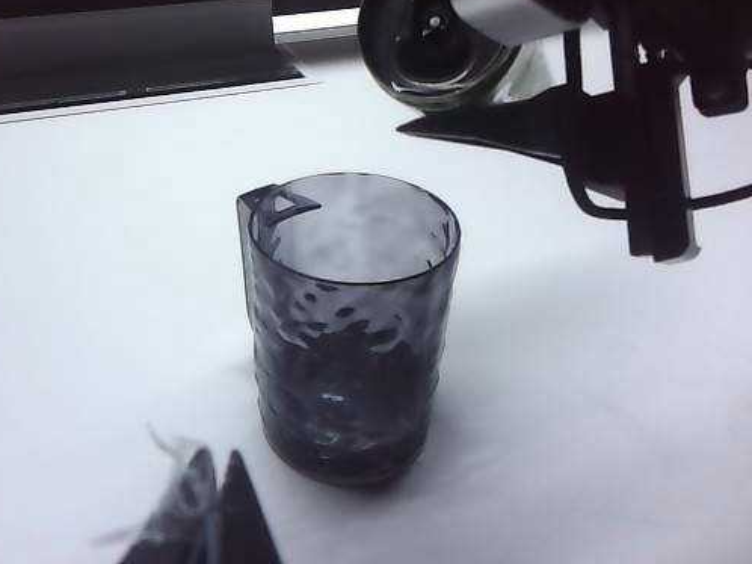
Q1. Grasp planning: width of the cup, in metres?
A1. roughly 0.070 metres

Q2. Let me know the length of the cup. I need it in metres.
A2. roughly 0.121 metres

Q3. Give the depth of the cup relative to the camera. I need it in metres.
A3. roughly 0.297 metres

